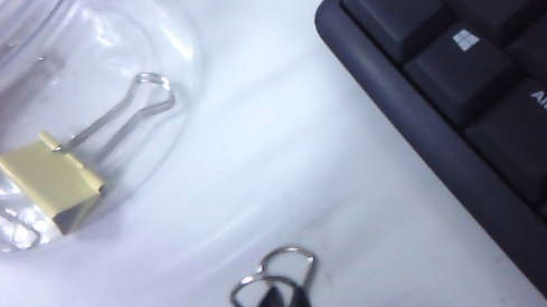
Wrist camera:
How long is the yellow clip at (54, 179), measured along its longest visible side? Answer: about 2.7 cm
